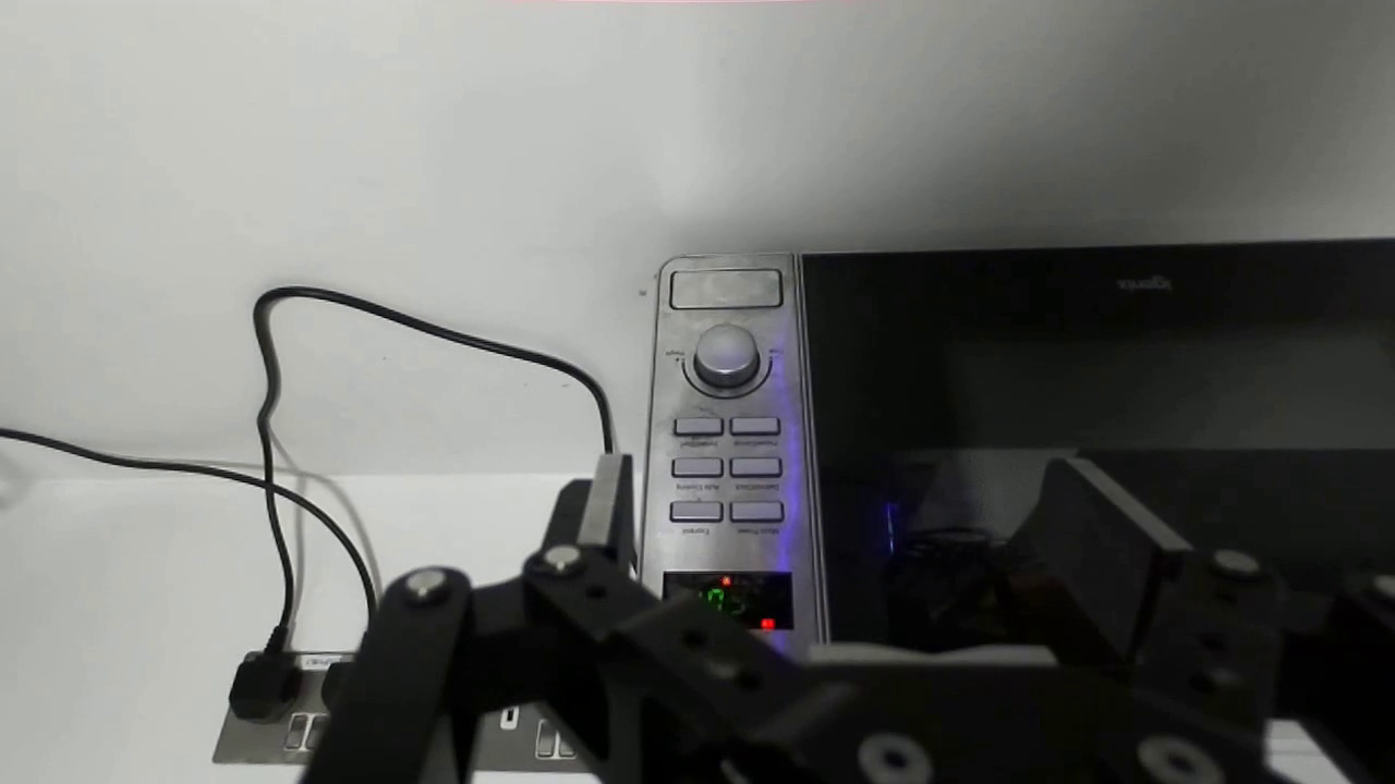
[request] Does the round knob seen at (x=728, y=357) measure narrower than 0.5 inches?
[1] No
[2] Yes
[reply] [1]
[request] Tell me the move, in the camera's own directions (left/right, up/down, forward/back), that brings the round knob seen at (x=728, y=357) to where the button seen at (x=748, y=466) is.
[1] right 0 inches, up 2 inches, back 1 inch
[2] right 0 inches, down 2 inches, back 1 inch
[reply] [2]
